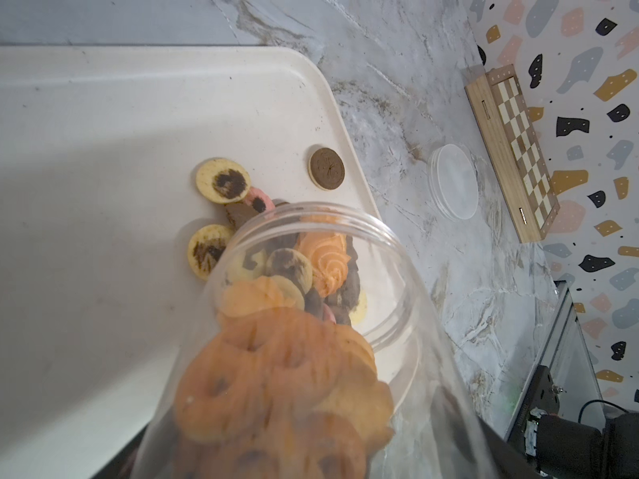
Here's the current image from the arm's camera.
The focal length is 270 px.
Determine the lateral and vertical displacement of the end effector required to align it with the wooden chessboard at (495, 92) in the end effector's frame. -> Correction is 0.239 meters right and 0.102 meters up.
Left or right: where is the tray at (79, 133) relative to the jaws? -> Confirmed: left.
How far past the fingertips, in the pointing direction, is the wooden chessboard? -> The wooden chessboard is 0.351 meters ahead.
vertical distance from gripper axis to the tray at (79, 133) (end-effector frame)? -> About 0.076 meters up.
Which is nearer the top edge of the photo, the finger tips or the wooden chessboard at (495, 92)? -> The wooden chessboard at (495, 92) is nearer the top of the photo than the finger tips.
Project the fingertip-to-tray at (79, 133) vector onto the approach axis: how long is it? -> That'd be 0.076 meters.
